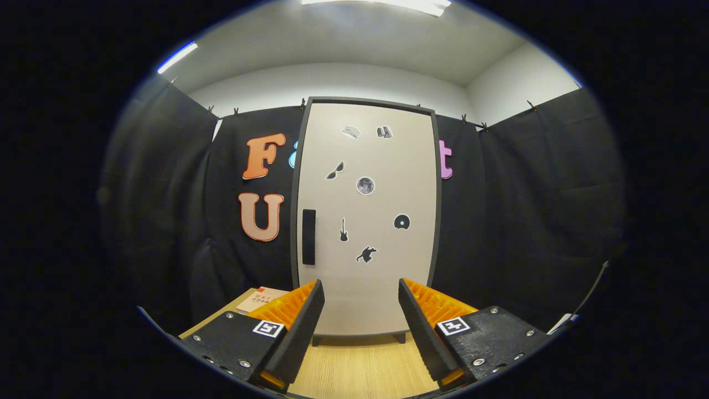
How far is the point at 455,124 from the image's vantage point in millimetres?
1084

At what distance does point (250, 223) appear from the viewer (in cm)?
93.4

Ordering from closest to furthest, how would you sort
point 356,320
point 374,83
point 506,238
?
point 356,320, point 506,238, point 374,83

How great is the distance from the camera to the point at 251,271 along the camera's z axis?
0.92 m

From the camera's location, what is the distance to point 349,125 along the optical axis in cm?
45.9

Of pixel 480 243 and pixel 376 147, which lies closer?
pixel 376 147

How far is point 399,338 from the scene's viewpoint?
49.0 centimetres

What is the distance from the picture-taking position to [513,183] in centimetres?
81.8

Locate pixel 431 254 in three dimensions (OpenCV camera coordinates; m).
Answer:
(0.206, 0.158, 0.479)

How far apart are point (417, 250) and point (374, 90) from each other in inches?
55.69

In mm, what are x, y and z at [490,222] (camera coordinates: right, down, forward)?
(873, 120, 981)

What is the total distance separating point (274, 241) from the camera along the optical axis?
94.7 centimetres

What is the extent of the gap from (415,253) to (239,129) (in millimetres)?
1329

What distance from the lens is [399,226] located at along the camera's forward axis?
0.47 meters

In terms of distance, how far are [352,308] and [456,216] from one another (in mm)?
885

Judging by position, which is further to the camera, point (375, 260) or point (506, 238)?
point (506, 238)

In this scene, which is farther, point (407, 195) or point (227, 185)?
point (227, 185)

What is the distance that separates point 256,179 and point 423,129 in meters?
0.94

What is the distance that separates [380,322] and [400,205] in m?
0.42

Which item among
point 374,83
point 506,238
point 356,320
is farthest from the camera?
point 374,83

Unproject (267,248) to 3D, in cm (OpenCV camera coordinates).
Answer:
(-54.0, 28.0, 94.1)

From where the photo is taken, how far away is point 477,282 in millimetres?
978

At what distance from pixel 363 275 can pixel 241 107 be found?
165.0 centimetres
